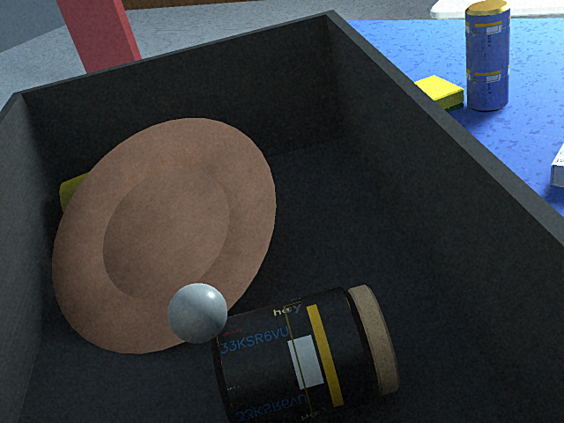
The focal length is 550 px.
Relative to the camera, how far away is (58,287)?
0.56 m

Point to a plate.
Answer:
[161, 231]

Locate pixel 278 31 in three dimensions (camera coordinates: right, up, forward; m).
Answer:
(-0.004, 0.218, 0.667)

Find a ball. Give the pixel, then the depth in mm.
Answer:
(197, 313), 353 mm

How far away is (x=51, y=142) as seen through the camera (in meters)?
0.69

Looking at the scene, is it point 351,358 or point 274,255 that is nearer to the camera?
point 351,358

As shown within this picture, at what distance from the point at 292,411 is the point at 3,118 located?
44.6 centimetres

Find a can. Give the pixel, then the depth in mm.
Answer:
(487, 55), 691 mm

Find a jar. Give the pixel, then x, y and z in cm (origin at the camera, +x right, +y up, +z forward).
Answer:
(305, 358), at (1.5, -9.5, 35.8)

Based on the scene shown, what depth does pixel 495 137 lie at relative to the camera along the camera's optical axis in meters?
0.68

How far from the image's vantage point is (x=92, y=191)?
60.7 centimetres

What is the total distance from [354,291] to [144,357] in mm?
213

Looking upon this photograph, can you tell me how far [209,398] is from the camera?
1.441ft

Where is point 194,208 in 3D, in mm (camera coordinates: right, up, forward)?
(-89, 3, 558)

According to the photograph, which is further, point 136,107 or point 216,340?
point 136,107

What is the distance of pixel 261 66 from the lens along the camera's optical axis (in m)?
0.69

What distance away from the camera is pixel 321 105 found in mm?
727

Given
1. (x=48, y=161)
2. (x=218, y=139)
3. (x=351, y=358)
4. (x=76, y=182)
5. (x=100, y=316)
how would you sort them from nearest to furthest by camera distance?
1. (x=351, y=358)
2. (x=100, y=316)
3. (x=218, y=139)
4. (x=76, y=182)
5. (x=48, y=161)

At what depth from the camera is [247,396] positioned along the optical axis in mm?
356

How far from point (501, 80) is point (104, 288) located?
1.788 ft

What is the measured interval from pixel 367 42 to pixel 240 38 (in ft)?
0.60
